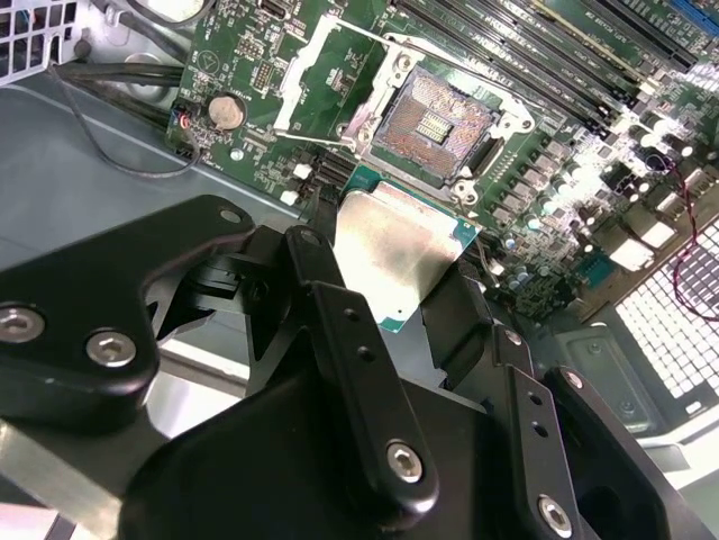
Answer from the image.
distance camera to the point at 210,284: 10.7 centimetres
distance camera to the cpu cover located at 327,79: 25.6 centimetres
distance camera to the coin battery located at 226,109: 26.3 centimetres
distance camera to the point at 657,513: 8.5 centimetres
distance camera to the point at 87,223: 20.6 centimetres
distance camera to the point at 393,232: 14.8 centimetres
